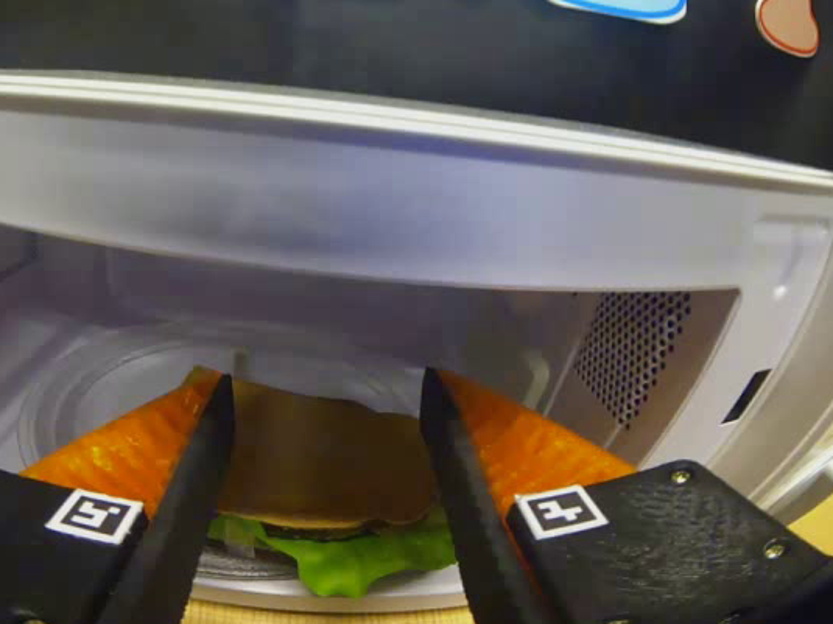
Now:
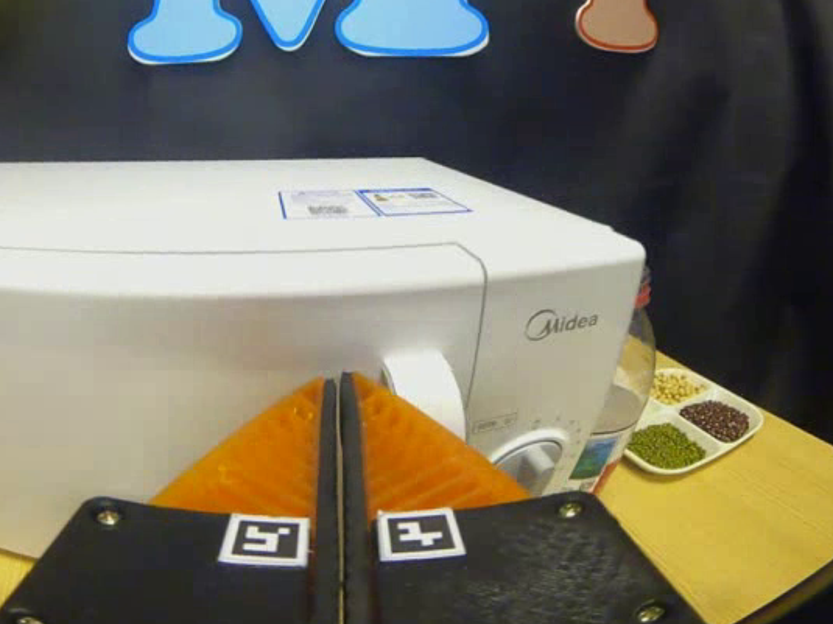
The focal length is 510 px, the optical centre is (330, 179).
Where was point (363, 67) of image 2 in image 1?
[547, 20]
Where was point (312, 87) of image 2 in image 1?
[488, 33]
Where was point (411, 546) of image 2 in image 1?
on the gripper
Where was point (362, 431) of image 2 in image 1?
on the gripper
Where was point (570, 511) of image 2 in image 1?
on the gripper
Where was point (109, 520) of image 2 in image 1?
on the gripper
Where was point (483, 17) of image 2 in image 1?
out of view
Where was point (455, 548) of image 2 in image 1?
on the gripper
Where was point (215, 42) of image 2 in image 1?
out of view
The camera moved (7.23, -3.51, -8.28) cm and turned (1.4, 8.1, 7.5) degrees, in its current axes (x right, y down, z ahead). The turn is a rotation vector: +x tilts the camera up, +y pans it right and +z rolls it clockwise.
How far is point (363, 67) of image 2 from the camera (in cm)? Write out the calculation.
Match in image 1: (547, 20)
Lens distortion: too large to triangulate
Depth ≈ 46.9 cm
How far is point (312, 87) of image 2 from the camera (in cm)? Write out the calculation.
Match in image 1: (488, 33)
Lens distortion: too large to triangulate
Depth ≈ 46.9 cm
